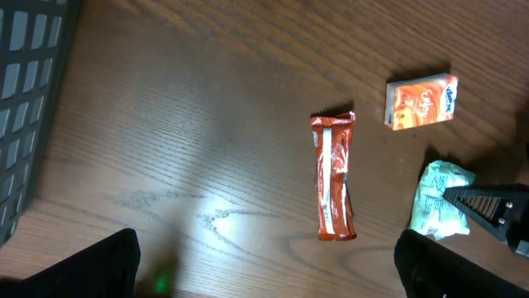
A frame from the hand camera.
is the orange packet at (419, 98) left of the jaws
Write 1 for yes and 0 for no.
0

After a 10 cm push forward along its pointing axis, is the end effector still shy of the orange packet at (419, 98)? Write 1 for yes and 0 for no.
1

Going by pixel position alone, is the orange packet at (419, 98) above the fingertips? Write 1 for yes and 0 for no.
1

